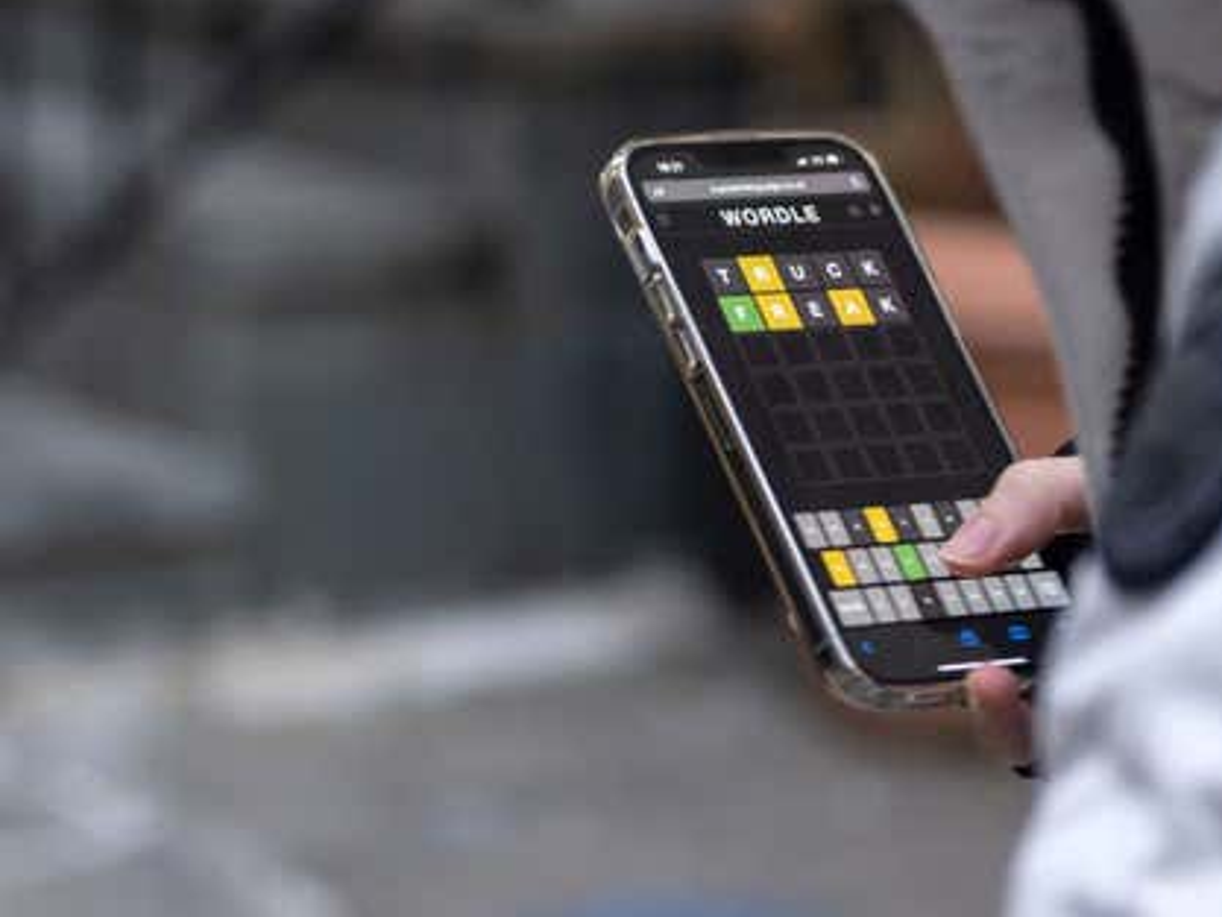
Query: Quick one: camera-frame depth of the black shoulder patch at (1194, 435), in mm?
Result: 972mm
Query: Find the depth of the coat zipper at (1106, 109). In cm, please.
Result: 105.5cm
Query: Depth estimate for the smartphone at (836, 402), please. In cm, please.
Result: 126.4cm
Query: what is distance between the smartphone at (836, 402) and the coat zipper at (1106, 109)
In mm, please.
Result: 228mm
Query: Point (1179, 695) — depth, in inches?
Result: 37.4in
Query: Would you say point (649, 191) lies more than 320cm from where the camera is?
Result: no
